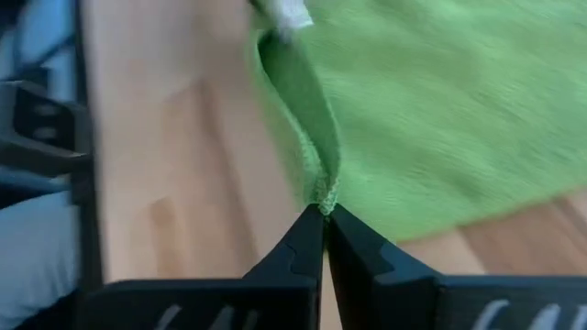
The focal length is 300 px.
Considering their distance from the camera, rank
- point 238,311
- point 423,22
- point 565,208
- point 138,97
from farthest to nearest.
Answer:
point 138,97 > point 423,22 > point 565,208 > point 238,311

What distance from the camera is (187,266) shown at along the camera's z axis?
170mm

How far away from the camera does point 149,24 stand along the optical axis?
0.796 ft

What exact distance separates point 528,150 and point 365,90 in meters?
0.08

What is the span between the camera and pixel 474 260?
12.4cm

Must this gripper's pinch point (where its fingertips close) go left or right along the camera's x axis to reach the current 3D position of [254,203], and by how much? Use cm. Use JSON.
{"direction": "left", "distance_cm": 3.3}

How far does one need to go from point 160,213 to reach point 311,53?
0.443 ft

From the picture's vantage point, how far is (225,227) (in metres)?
0.17

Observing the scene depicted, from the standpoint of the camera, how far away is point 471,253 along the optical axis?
0.13 m

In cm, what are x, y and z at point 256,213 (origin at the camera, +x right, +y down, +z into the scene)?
(-2.2, 2.6, 16.4)

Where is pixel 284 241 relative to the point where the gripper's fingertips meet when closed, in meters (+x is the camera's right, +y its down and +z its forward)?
(-0.013, 0.001, -0.034)

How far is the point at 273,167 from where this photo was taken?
16.8 cm

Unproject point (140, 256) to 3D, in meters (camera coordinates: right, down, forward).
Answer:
(-0.096, 0.056, 0.183)

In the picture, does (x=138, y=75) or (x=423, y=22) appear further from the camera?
(x=138, y=75)

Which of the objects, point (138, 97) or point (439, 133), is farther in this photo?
point (138, 97)

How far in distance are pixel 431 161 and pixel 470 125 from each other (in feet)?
0.09

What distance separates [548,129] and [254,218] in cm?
14.5

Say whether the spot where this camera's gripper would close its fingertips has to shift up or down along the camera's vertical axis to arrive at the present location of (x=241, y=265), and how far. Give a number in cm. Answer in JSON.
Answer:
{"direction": "down", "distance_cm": 3.4}

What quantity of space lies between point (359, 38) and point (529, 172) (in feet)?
0.36

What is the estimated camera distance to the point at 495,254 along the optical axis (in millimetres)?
123

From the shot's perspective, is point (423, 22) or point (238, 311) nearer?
point (238, 311)

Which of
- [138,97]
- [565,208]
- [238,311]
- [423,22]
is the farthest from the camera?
[138,97]

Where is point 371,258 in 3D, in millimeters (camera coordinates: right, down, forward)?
(17, 20, 66)

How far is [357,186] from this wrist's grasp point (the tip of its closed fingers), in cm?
4.3

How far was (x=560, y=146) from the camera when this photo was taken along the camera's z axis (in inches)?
4.97

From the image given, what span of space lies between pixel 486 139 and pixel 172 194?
176 millimetres

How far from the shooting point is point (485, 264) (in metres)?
0.12
